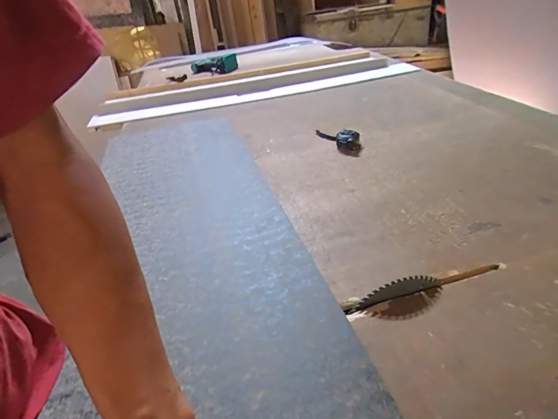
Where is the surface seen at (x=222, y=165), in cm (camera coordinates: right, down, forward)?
(-14.4, -11.3, 87.9)

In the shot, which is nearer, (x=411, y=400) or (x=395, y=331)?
(x=411, y=400)

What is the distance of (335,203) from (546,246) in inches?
13.56

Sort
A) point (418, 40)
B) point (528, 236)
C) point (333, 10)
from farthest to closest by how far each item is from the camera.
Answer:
1. point (333, 10)
2. point (418, 40)
3. point (528, 236)

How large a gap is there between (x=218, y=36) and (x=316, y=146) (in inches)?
74.32

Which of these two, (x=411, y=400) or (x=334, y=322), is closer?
(x=411, y=400)

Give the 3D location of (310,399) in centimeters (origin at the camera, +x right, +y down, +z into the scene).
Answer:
(3.5, 20.7, 37.9)

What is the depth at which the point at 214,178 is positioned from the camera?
83.3 cm

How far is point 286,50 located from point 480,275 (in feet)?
6.382

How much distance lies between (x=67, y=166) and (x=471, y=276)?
51.8 centimetres

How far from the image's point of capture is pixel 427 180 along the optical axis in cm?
70.1

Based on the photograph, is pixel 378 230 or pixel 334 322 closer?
pixel 334 322

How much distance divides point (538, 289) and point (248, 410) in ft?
1.338

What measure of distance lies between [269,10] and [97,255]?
252.3 cm

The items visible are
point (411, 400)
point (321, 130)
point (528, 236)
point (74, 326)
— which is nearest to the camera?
point (74, 326)

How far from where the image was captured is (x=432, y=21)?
1994 millimetres

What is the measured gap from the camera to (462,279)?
1.635ft

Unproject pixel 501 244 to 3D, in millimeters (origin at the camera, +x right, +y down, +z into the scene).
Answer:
(350, 55, 545)

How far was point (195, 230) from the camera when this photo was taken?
0.670 m

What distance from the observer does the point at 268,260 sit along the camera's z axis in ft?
1.863

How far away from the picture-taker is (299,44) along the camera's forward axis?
79.82 inches

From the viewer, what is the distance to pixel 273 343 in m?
0.441

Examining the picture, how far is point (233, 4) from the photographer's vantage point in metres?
2.338
